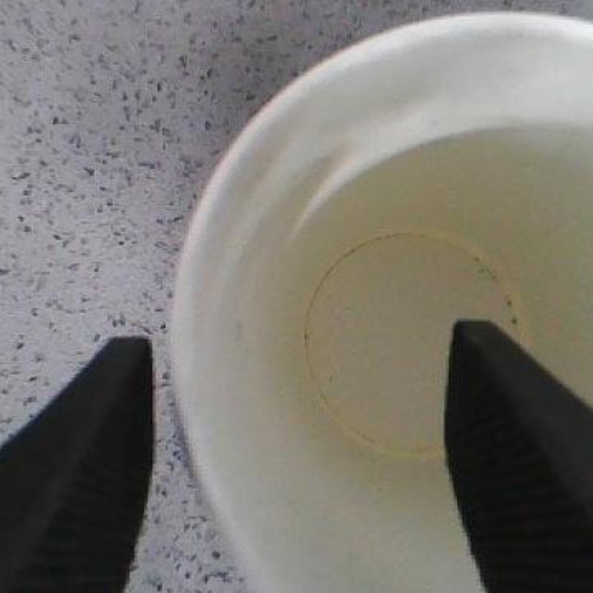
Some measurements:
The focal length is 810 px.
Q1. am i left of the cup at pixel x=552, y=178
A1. Yes.

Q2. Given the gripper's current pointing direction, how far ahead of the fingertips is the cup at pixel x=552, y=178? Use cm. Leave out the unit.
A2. 4.1

